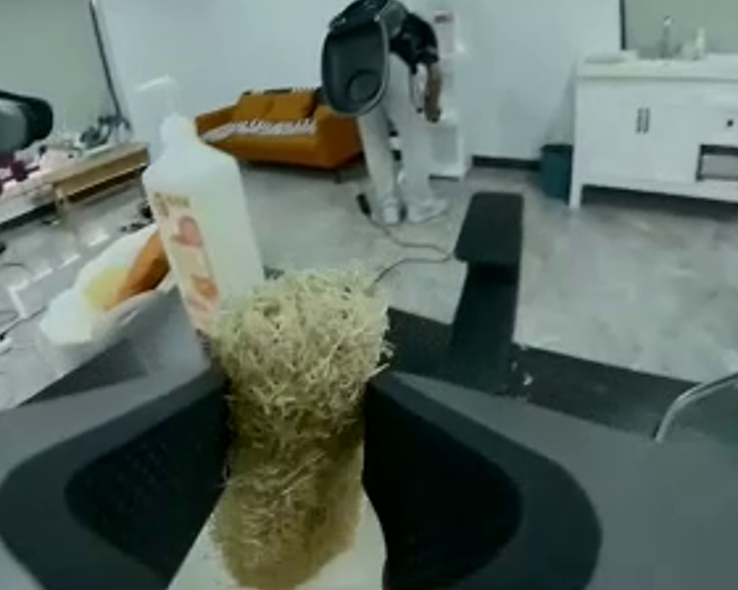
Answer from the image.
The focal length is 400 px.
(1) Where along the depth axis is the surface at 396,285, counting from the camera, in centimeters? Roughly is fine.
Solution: 182cm.
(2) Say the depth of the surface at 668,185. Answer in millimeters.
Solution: 1826mm.
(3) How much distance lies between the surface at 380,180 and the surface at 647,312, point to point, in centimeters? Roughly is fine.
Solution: 138cm.
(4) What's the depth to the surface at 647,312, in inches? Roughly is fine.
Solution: 58in.
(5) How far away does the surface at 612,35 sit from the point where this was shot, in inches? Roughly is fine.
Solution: 73in.
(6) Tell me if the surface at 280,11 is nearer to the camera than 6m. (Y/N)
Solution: Y.
